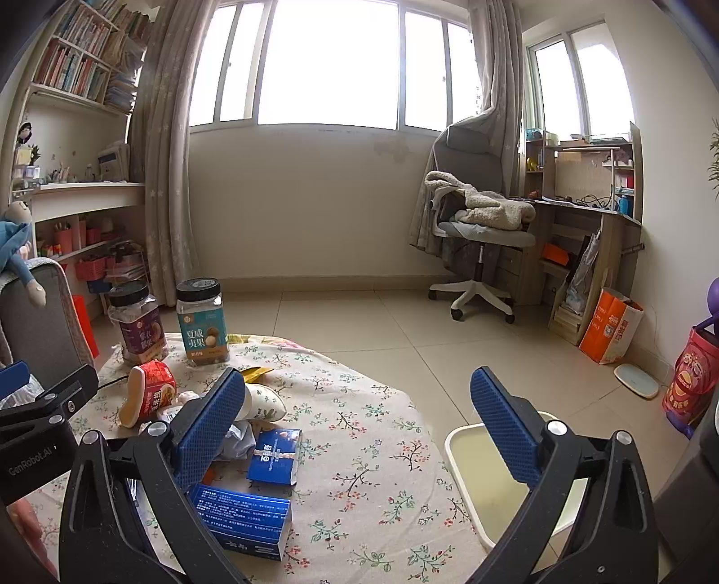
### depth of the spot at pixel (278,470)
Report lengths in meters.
about 0.269 meters

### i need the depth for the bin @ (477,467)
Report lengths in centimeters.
about 34.1 centimeters

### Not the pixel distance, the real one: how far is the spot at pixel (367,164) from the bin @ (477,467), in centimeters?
about 164.2 centimeters

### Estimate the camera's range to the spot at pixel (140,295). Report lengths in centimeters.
about 40.2 centimeters

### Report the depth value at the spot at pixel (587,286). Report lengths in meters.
about 1.041 meters

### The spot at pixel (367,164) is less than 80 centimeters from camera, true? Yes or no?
no

